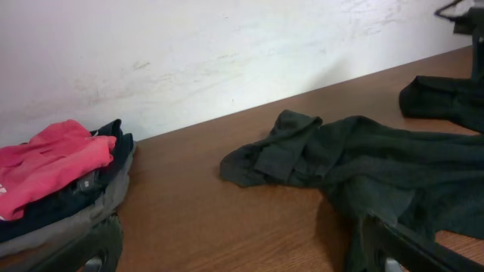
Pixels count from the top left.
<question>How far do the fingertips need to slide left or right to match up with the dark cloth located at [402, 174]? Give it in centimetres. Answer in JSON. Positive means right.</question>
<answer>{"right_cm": 19.5}</answer>
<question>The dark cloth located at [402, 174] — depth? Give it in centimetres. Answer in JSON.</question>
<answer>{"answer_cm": 29.6}</answer>
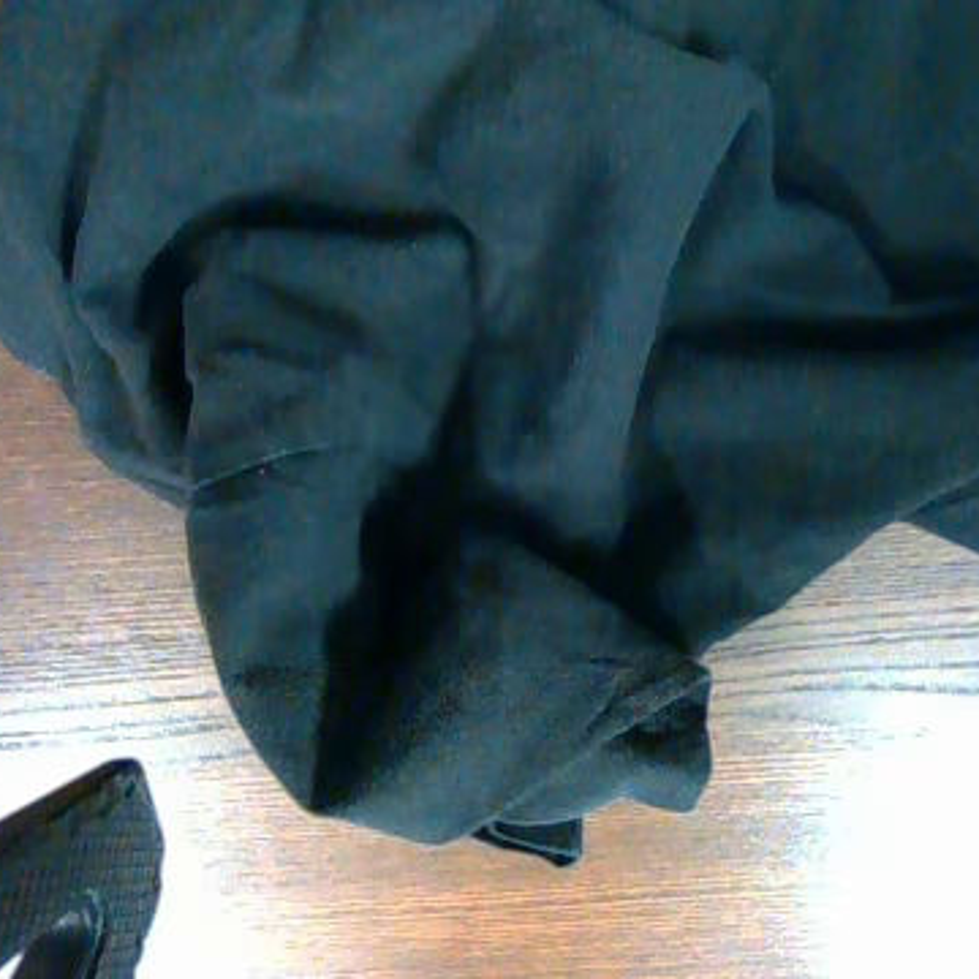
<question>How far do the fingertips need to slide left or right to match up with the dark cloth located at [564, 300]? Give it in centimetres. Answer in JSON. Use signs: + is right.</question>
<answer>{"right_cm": -0.7}</answer>
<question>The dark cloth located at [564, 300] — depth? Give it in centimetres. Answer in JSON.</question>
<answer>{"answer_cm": 23.3}</answer>
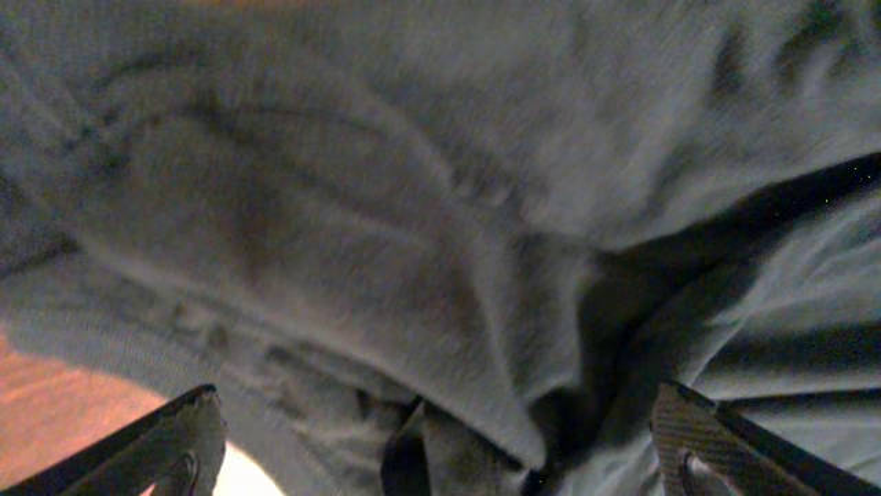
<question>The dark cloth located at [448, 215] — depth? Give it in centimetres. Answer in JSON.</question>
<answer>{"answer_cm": 13.5}</answer>
